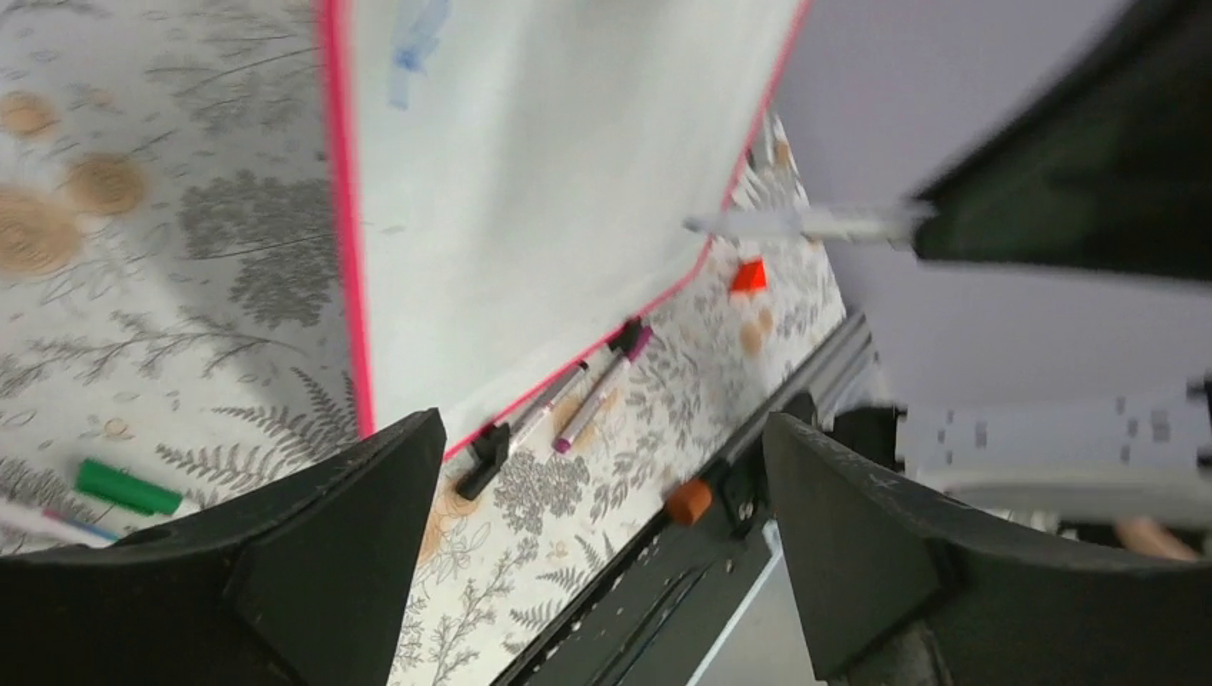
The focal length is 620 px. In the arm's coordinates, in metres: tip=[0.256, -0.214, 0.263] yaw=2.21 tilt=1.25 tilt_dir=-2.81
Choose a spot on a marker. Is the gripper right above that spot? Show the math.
Marker: at (625, 358)
Spot straight below the gripper: (289, 469)
Error right in the image ≈ 0.242 m
Error up in the image ≈ 0.102 m
Image right, in the arm's axes = (cos(yaw), sin(yaw)) = (cos(2.21), sin(2.21)) = (-0.597, 0.803)
Image up, in the arm's axes = (-sin(yaw), cos(yaw)) = (-0.803, -0.597)
Move = error right × image right + error up × image up = 0.242 × (-0.597, 0.803) + 0.102 × (-0.803, -0.597) = (-0.226, 0.133) m
Goal = tip + move = (0.256, -0.214) + (-0.226, 0.133) = (0.030, -0.081) m
Length of the move = √((-0.226)² + 0.133²) = 0.262 m
Lined up (within 0.02 m)? 0.262 ≥ 0.02, so no
